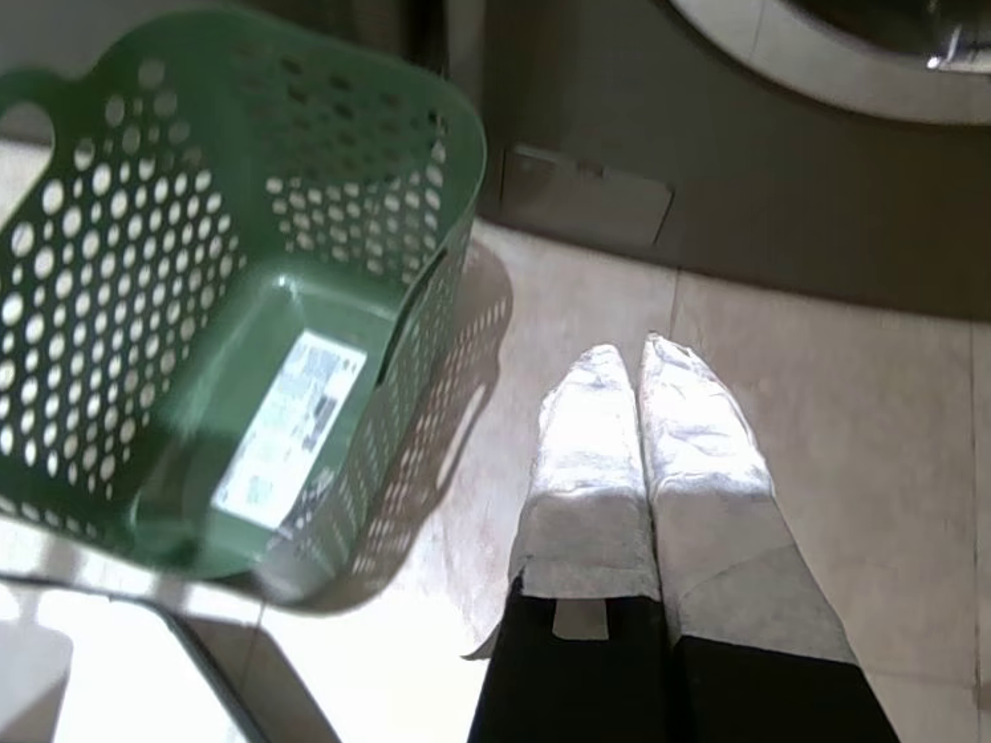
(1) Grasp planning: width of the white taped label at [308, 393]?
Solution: Around 7.1 centimetres, I'd say.
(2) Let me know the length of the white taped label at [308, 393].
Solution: About 19.3 centimetres.
